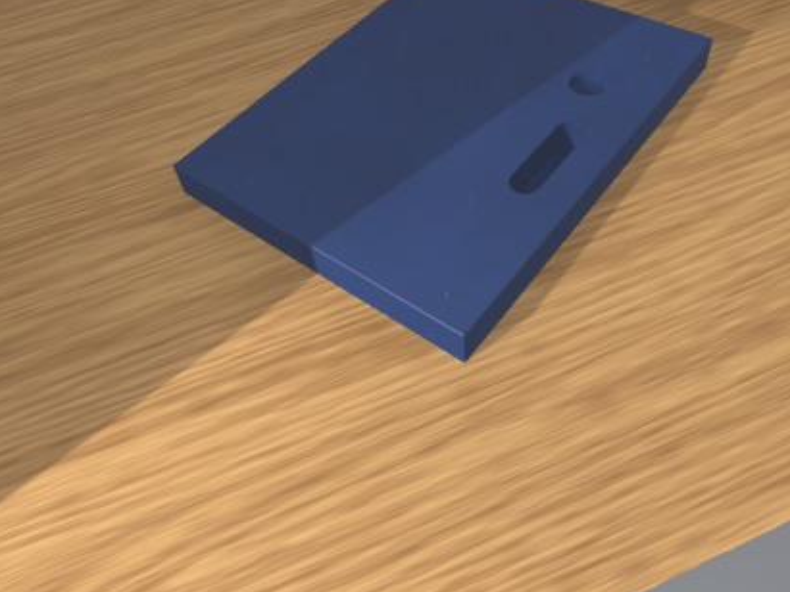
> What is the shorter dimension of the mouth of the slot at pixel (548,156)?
1.1 cm.
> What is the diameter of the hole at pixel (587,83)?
1.5 cm.
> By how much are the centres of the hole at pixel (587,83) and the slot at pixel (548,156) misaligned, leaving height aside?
4.4 cm.
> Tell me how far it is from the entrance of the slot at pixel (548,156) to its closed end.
1.4 cm.
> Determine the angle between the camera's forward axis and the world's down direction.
37 degrees.
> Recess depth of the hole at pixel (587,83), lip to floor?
0.5 cm.
